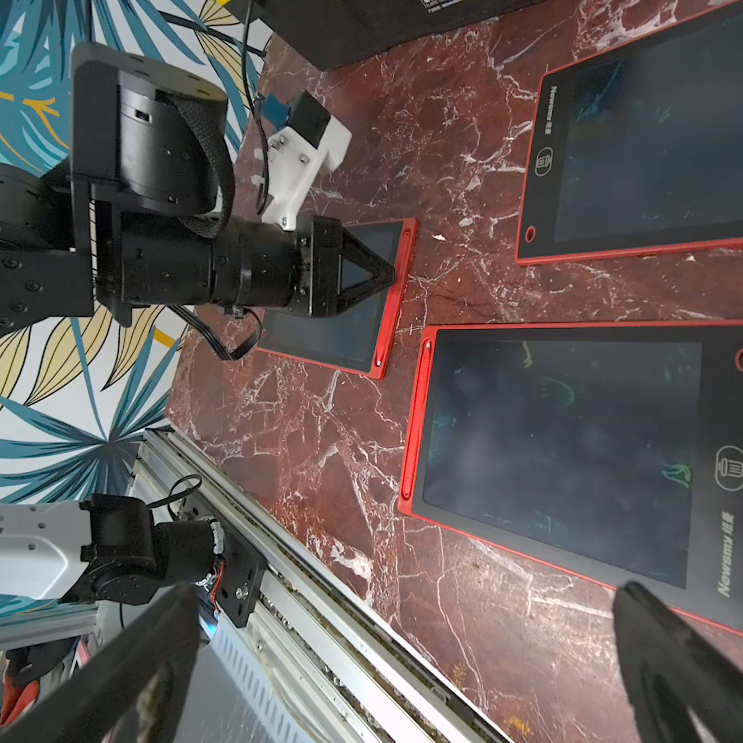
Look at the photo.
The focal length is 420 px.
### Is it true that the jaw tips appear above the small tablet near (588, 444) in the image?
No.

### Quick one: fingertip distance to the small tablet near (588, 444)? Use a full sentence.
Measured from the fingertips, the small tablet near (588, 444) is 19.6 centimeters away.

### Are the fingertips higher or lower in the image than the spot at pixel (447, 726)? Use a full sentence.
In the image, the fingertips appear higher than the spot at pixel (447, 726).

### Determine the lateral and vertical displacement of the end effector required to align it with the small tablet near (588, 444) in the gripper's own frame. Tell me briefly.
Shift 11.2 centimeters right and 6.6 centimeters down.

